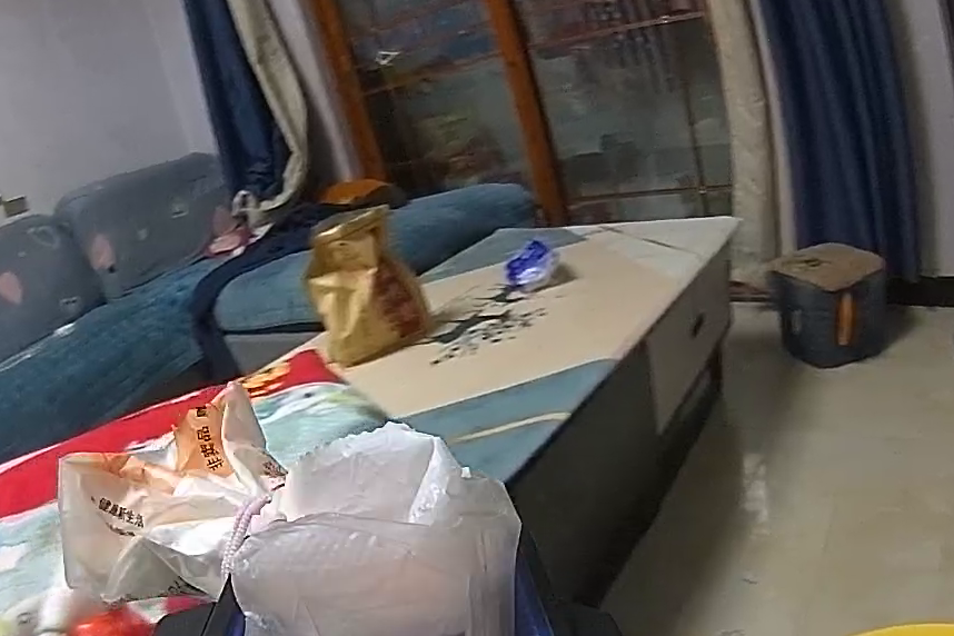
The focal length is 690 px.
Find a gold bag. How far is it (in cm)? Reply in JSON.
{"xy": [366, 296], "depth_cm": 115.3}
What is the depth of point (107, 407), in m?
2.07
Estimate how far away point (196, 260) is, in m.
2.88
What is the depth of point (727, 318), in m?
1.50
